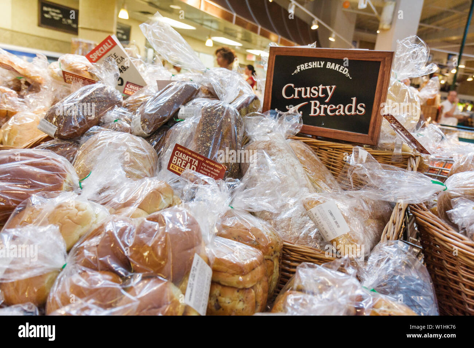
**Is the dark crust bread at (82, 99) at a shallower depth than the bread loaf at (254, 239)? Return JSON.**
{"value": false}

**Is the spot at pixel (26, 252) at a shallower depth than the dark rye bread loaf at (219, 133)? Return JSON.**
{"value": true}

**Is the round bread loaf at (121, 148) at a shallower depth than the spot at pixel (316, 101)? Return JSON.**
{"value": true}

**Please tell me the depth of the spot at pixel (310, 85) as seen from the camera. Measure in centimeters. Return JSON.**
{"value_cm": 113.1}

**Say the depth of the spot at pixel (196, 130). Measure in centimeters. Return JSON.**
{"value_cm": 98.9}

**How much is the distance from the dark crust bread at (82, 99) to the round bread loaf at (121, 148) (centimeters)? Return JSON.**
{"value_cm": 25.6}

